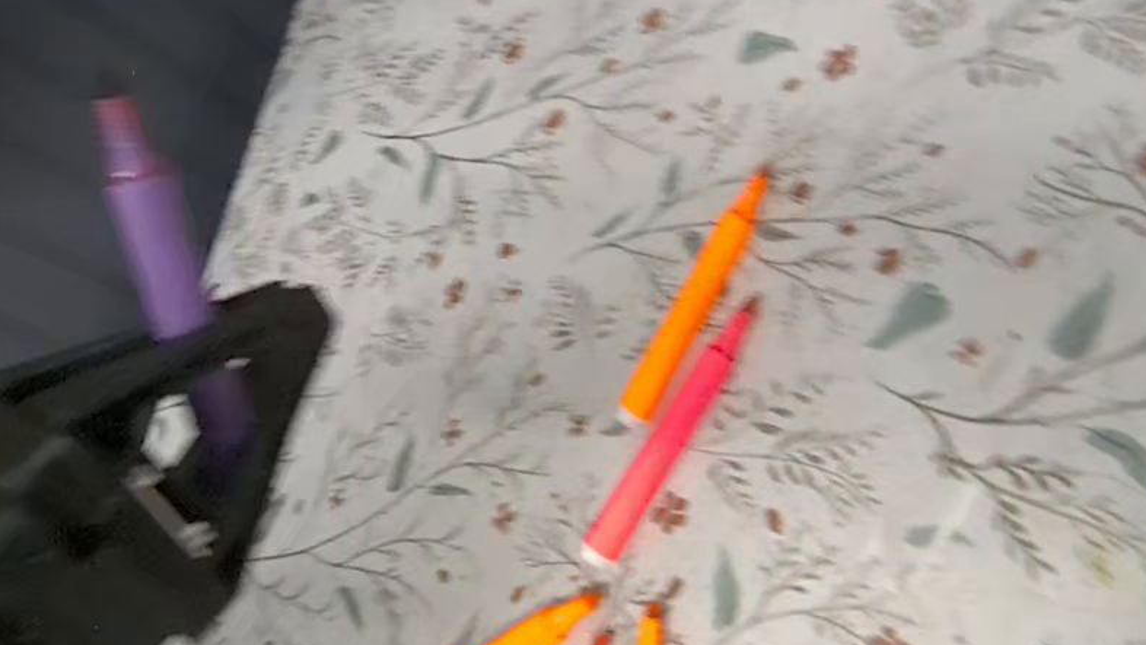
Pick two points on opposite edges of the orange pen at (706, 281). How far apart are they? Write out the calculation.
True size ≈ 11.8 cm
Edges: (631, 419), (766, 172)
Apparent size = √((766 − 631)² + (419 − 172)²) = 281 px
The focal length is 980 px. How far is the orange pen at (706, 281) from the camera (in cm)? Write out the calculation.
Distance = focal length × true size / apparent size = 980 × 11.8 / 281 = 41.2 cm
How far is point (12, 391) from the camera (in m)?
0.243
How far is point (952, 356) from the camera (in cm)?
35.6
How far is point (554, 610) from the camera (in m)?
0.411
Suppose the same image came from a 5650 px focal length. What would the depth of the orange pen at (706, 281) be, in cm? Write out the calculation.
Distance = focal length × true size / apparent size = 5650 × 11.8 / 281 = 237.3 cm
